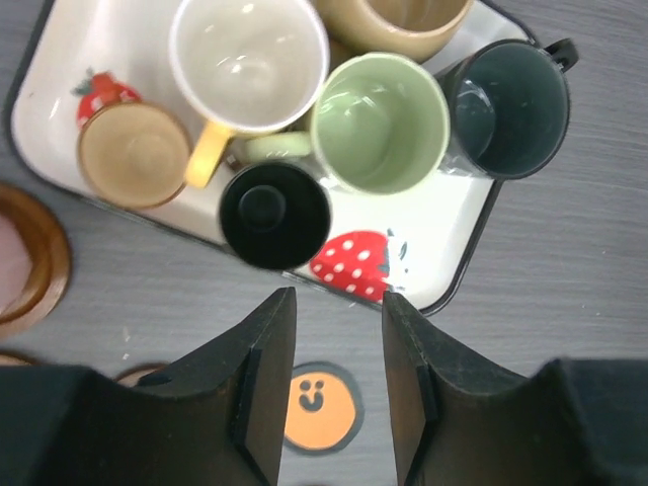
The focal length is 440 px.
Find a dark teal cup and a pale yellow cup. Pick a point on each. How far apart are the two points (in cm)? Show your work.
Dark teal cup: at (504, 86), depth ≈ 33.8 cm
Pale yellow cup: at (248, 46), depth ≈ 26.0 cm
Offset across the image ≈ 18.2 cm
Depth offset = 33.8 - 26.0 = 7.8 cm
Total distance = sqrt(offset across the image^2 + depth offset^2) = sqrt(18.2^2 + 7.8^2) = 19.8 cm
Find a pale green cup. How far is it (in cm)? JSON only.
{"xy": [376, 136], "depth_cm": 35.5}
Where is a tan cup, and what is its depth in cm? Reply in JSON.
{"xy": [368, 20], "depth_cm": 25.9}
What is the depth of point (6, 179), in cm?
29.5
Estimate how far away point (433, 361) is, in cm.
8.2
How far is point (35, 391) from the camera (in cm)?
3.3
